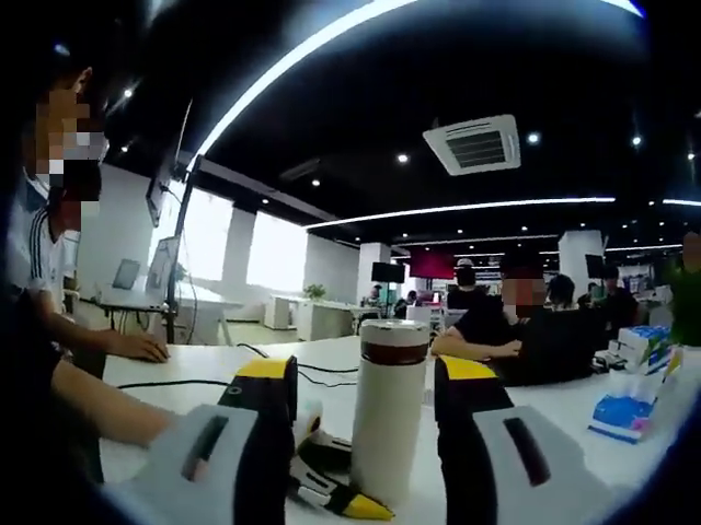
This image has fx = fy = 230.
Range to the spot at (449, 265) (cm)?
around 320.5 cm
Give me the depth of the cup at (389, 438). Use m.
around 0.151 m
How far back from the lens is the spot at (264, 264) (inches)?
around 201.4 in
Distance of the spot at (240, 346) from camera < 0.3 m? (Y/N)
N
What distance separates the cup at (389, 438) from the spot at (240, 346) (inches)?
around 28.6 in
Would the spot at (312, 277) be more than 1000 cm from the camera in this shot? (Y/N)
N
